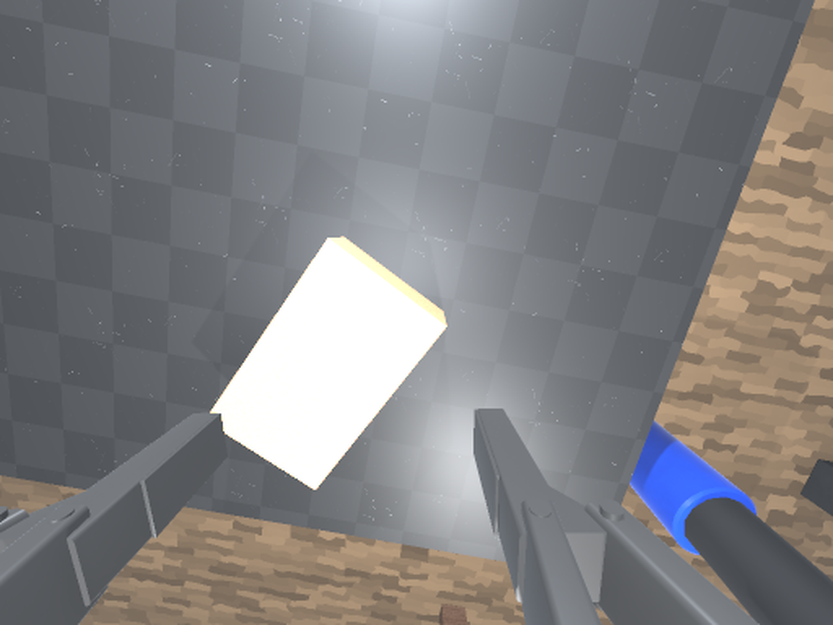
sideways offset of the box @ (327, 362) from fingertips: Left 5cm
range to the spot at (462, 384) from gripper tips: 25cm
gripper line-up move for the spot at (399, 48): Right 1cm; up 23cm
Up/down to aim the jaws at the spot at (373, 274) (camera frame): Up
